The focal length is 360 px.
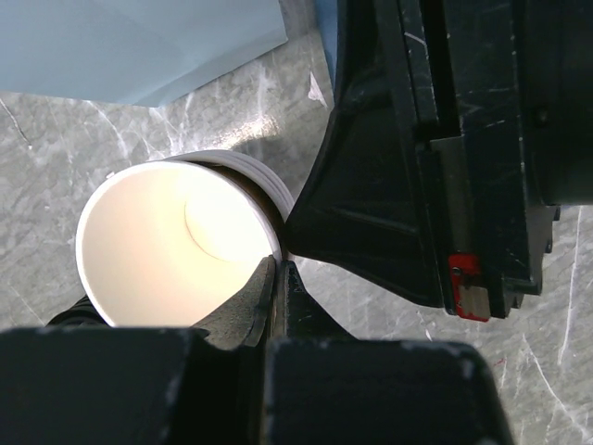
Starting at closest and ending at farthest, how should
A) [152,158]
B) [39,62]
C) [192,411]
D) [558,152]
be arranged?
1. [192,411]
2. [558,152]
3. [39,62]
4. [152,158]

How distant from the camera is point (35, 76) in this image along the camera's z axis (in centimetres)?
13.6

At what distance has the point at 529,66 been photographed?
65 millimetres

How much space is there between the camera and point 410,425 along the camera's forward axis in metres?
0.029

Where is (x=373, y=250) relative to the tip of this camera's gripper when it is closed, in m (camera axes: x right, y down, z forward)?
(0.033, -0.009, -0.024)

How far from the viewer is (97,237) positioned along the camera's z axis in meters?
0.154

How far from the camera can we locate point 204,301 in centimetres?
19.0

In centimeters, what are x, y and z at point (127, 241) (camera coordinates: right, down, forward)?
(-7.8, 0.8, 16.8)

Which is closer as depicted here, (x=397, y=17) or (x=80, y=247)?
(x=397, y=17)

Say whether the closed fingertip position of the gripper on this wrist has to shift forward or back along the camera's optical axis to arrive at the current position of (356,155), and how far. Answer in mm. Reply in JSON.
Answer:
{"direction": "back", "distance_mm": 37}

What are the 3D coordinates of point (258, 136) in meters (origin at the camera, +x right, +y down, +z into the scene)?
(-0.028, -0.069, 0.283)

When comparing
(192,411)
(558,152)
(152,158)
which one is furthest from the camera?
(152,158)

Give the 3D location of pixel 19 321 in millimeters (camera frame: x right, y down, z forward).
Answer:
(-255, 89, 332)

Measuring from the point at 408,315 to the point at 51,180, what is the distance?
0.324 metres

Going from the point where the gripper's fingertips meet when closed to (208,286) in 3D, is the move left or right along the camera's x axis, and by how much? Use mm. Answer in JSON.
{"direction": "left", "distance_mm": 41}

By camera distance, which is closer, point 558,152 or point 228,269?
point 558,152

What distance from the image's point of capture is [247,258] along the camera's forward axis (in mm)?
211

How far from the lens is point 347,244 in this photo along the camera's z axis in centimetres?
13.4

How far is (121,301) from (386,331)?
23.6 centimetres

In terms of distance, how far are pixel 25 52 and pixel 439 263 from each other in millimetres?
143

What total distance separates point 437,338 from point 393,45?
30.7 cm

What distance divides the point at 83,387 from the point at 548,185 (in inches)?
3.51

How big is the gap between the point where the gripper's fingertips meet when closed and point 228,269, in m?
0.068

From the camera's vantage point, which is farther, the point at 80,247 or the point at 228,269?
the point at 228,269

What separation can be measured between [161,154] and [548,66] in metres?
0.271

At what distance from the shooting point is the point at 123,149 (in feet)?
0.944

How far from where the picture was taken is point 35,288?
12.71 inches
